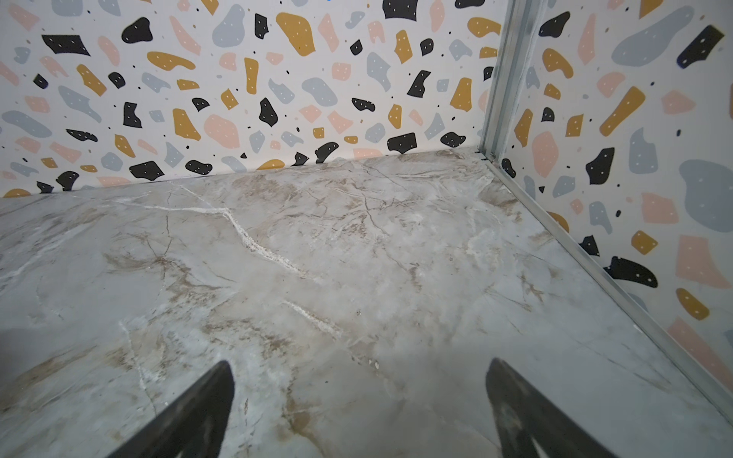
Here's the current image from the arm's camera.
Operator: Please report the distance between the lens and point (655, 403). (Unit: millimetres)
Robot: 170 millimetres
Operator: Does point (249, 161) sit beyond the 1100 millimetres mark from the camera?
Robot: no
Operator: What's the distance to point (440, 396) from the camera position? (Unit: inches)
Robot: 7.2 inches
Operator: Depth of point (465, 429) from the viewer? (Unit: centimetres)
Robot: 16.7 centimetres
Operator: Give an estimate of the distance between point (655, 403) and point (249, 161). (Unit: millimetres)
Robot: 575 millimetres
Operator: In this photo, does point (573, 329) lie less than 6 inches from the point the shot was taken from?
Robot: no
